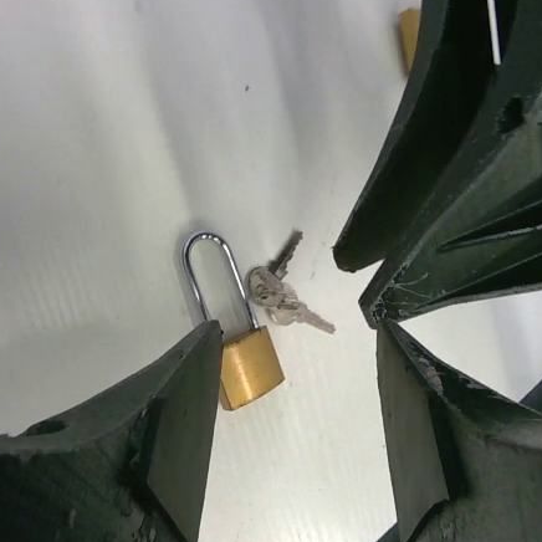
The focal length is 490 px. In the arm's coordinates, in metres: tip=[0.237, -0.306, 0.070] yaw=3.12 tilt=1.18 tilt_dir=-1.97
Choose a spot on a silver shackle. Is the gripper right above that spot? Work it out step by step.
Silver shackle: pixel (197, 238)
Going straight down, the gripper lands at: (194, 335)
Offset right in the image ≈ -0.001 m
Offset up in the image ≈ 0.040 m
Image right, in the arm's axes = (cos(yaw), sin(yaw)) = (cos(3.12), sin(3.12)) = (-1.000, 0.022)
Image up, in the arm's axes = (-sin(yaw), cos(yaw)) = (-0.022, -1.000)
Move = offset right × image right + offset up × image up = -0.001 × (-1.000, 0.022) + 0.040 × (-0.022, -1.000) = (0.000, -0.040) m
New position = tip + move = (0.237, -0.306) + (0.000, -0.040) = (0.237, -0.346) m
Distance to move = √(0.000² + (-0.040)²) = 0.040 m
Lined up (within 0.02 m)? 0.040 ≥ 0.02, so no
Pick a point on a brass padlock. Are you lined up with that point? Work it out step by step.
Brass padlock: pixel (252, 374)
Going straight down, the gripper lands at: (194, 335)
Offset right in the image ≈ 0.020 m
Offset up in the image ≈ -0.017 m
Image right, in the arm's axes = (cos(yaw), sin(yaw)) = (cos(3.12), sin(3.12)) = (-1.000, 0.022)
Image up, in the arm's axes = (-sin(yaw), cos(yaw)) = (-0.022, -1.000)
Move = offset right × image right + offset up × image up = 0.020 × (-1.000, 0.022) + (-0.017) × (-0.022, -1.000) = (-0.020, 0.017) m
New position = tip + move = (0.237, -0.306) + (-0.020, 0.017) = (0.217, -0.289) m
Distance to move = √((-0.020)² + 0.017²) = 0.026 m
Lined up (within 0.02 m)? 0.026 ≥ 0.02, so no
